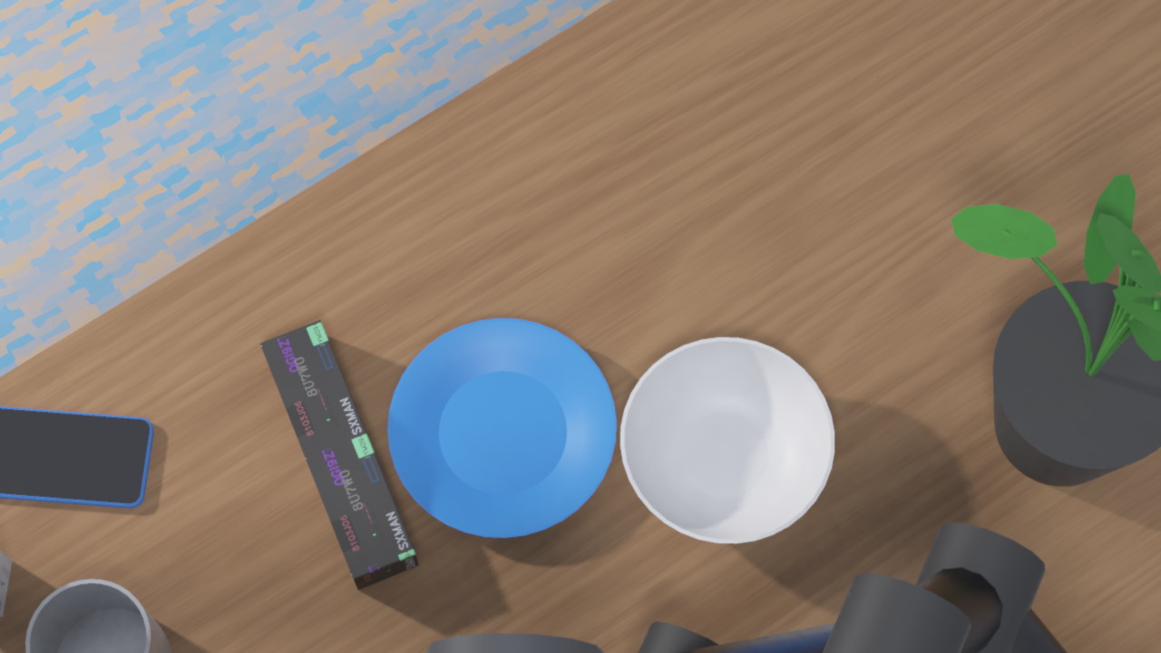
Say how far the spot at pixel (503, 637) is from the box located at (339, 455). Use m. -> 0.55
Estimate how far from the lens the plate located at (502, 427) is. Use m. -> 1.85
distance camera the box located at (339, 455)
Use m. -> 1.81
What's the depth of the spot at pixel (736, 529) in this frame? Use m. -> 1.80
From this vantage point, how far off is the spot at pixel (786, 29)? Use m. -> 1.96
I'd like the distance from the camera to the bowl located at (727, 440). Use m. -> 1.85
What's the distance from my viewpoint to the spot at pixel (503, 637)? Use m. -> 1.28
